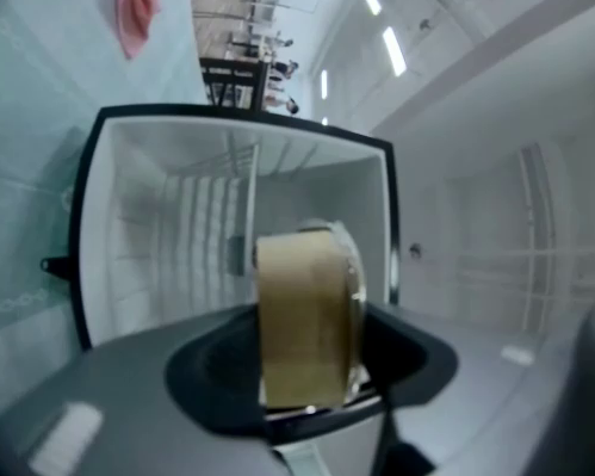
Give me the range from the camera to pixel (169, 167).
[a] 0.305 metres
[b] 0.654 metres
[a]
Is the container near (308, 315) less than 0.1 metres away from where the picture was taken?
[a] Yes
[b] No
[a]
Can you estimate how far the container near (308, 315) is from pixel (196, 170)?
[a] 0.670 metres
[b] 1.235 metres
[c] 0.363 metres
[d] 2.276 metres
[c]
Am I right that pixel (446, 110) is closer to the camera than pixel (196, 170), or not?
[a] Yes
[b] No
[b]
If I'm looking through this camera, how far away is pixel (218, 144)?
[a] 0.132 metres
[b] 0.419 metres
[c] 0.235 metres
[c]
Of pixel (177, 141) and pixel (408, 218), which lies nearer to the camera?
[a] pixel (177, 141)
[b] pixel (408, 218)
[a]
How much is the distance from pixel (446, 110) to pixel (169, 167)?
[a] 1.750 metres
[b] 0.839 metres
[a]
